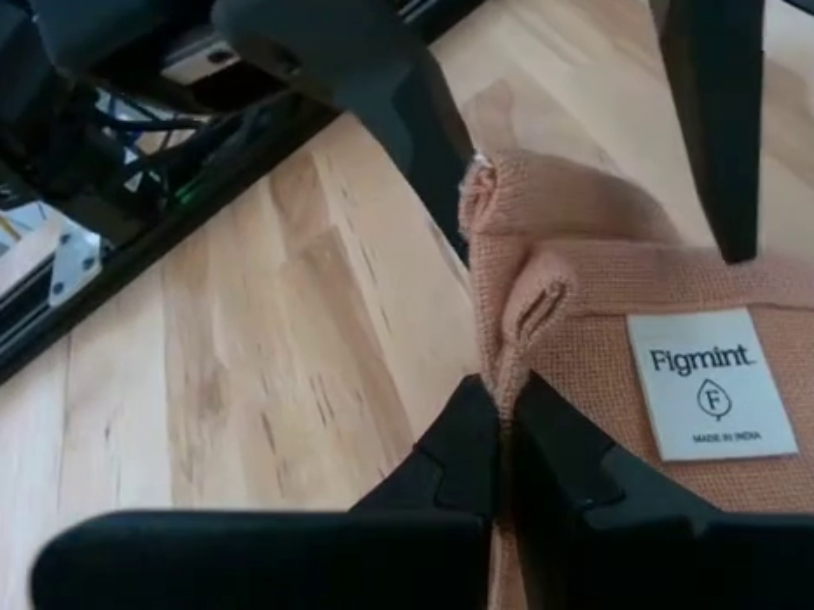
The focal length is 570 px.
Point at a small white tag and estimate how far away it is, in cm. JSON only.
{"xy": [715, 402], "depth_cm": 10.5}
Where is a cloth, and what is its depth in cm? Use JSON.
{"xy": [582, 261], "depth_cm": 11.6}
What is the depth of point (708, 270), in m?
0.120
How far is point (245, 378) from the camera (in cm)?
29.5
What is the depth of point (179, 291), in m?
0.365
